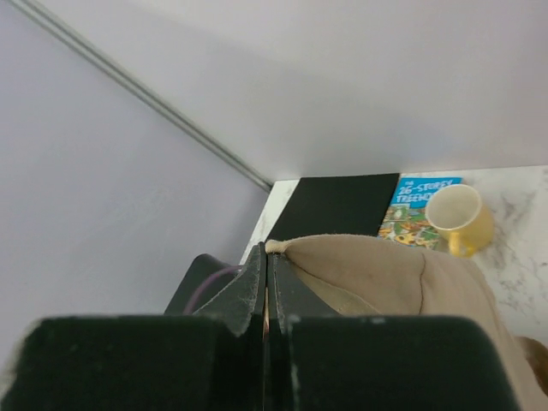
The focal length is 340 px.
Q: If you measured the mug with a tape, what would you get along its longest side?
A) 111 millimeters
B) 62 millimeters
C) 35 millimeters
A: A)
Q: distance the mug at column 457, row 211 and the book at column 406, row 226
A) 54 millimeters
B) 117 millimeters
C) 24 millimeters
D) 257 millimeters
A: B)
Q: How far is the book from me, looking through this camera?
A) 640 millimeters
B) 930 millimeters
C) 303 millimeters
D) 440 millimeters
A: A)
